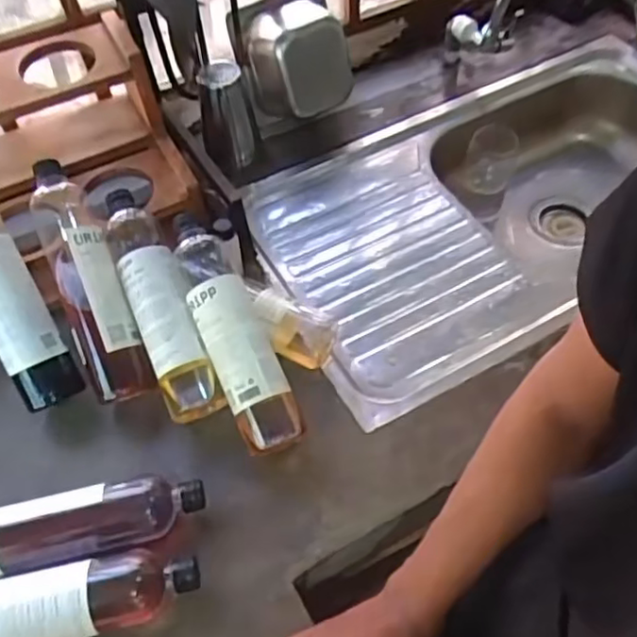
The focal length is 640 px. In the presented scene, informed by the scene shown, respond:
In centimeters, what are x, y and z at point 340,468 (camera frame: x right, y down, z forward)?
(2.4, 16.1, 68.1)

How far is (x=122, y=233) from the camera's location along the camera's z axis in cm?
76.4

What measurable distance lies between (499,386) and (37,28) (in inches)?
28.55

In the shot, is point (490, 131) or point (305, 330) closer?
point (305, 330)

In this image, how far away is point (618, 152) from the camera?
110.4 centimetres

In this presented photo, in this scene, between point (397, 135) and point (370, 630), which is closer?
point (370, 630)

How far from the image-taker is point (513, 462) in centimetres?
46.1

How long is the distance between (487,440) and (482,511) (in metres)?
0.056

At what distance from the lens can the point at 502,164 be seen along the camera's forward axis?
1065 mm

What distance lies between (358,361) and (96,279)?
0.313 m

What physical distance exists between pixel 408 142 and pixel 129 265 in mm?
502

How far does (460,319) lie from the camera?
811 mm

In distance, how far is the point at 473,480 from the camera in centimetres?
49.5

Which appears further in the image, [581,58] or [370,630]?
[581,58]

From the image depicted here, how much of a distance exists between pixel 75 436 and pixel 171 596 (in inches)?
8.15

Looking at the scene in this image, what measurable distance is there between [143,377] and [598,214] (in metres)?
0.498

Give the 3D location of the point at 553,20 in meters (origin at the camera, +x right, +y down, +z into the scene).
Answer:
(0.414, -0.524, 1.136)

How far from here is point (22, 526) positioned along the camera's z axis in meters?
0.607

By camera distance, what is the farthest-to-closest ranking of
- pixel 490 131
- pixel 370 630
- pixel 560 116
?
pixel 560 116, pixel 490 131, pixel 370 630

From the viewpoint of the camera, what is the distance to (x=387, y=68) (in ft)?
3.598

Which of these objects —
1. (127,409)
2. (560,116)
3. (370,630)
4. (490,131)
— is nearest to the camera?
(370,630)

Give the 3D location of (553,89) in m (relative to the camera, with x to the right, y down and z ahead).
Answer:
(0.399, -0.388, 1.092)

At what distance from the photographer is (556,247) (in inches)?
40.13
